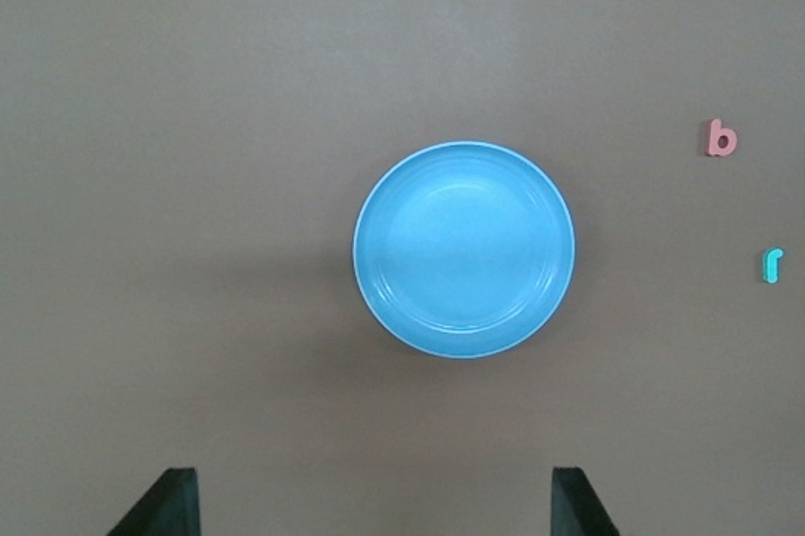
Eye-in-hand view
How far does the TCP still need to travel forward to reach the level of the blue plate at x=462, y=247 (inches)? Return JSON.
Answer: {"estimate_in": 15.3}
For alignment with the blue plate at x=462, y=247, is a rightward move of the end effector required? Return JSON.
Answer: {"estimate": true}
